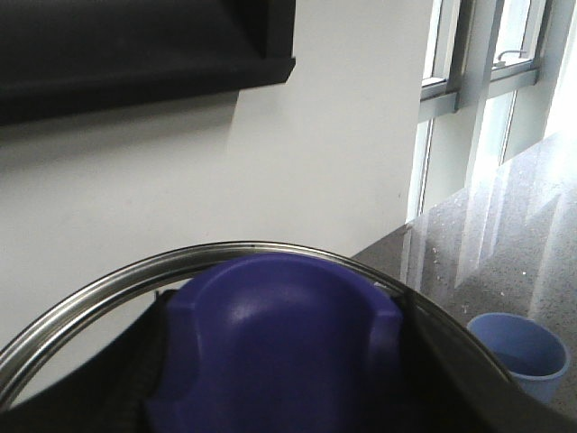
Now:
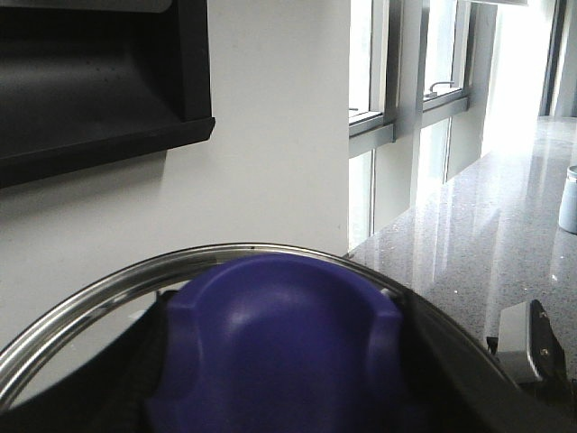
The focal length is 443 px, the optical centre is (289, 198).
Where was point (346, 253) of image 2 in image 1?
[404, 224]
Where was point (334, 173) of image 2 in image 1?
[402, 136]
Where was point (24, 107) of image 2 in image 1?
[103, 26]
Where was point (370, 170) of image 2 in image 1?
[426, 141]
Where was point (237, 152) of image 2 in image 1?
[308, 102]
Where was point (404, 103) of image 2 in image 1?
[471, 70]
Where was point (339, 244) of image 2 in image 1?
[397, 213]
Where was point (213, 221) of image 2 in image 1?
[277, 175]
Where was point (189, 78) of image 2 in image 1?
[274, 8]
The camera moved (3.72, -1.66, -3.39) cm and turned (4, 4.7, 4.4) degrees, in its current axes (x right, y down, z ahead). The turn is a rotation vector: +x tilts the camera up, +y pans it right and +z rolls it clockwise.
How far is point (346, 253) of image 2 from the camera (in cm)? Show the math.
Same point in image 1: (404, 224)
Lens distortion: small
Corrected for the turn = (404, 224) rotated by (-4, -4.7, -4.4) degrees = (369, 247)
Parallax in x = 369 - 346 = 23 px
Pixels from centre = 369 - 289 = 80 px
Depth = (focal length * move right - pixels from centre * move ahead) / parallax = (443 * 3.72 - 80 * (-3.39)) / 23 = (1647.96 - (-271.2)) / 23 = 1919.16 / 23 = 83.4 cm
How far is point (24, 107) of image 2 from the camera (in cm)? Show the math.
Same point in image 1: (103, 26)
Lens distortion: small
Corrected for the turn = (103, 26) rotated by (-4, -4.7, -4.4) degrees = (52, 71)
Parallax in y = 71 - 107 = -36 px
Pixels from centre = 71 - 198 = -127 px
Depth = (focal length * move down - pixels from centre * move ahead) / parallax = (443 * (-1.66) - (-127) * (-3.39)) / (-36) = (-735.38 - 430.53) / (-36) = -1165.91 / (-36) = 32.4 cm
